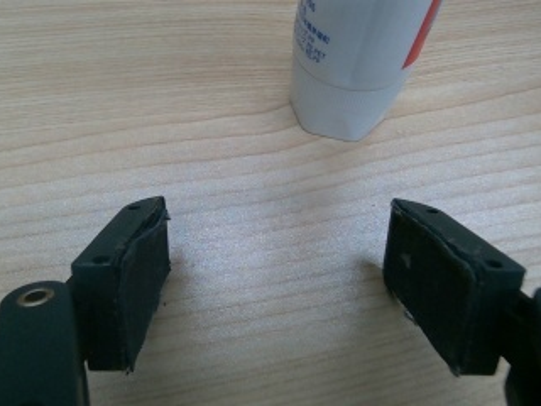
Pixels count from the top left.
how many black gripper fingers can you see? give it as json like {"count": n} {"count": 2}
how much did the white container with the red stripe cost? i can't tell its price from the photo.
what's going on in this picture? two black gripper fingers are open over a light wood-grain surface, with a white container that has blue print and a red stripe standing near the top.
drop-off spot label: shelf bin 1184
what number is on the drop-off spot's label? bin 1184
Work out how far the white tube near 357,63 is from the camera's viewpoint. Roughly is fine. 102mm.
